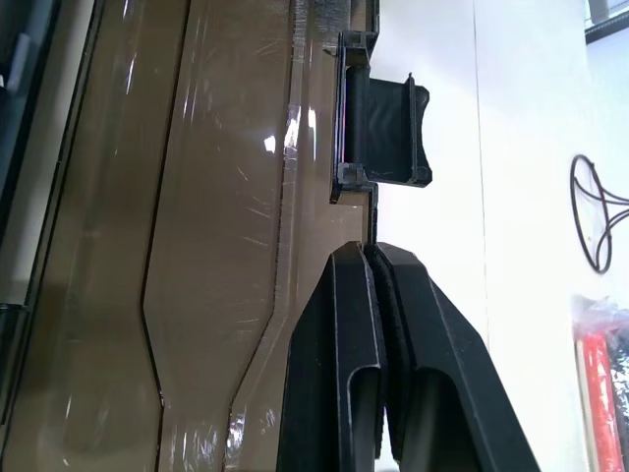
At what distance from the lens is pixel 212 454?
111 millimetres

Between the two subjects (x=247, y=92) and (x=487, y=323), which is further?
(x=487, y=323)

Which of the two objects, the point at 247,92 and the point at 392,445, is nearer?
the point at 392,445

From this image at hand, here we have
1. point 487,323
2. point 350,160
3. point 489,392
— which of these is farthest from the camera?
point 487,323

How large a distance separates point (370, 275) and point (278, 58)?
0.109 m

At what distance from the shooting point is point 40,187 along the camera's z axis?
0.369ft

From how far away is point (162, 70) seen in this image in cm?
13.3

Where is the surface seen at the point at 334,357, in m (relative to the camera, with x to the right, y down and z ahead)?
(0.004, 0.019, 0.061)

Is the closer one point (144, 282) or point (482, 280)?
point (144, 282)

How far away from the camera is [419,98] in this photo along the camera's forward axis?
120mm

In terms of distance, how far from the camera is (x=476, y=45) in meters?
0.382

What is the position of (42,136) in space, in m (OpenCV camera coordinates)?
(-0.081, -0.030, 0.116)

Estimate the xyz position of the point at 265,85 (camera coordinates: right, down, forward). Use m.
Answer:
(-0.017, -0.057, 0.147)

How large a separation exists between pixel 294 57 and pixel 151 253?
9.2 cm

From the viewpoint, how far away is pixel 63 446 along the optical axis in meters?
0.102

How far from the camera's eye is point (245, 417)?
0.116 m

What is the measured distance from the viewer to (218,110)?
0.138m

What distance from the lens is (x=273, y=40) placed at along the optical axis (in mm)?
150

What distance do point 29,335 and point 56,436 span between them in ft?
0.091

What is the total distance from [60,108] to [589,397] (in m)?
0.452

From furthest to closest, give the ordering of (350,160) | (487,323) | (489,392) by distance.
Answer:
(487,323) → (350,160) → (489,392)

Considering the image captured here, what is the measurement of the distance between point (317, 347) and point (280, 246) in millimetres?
73
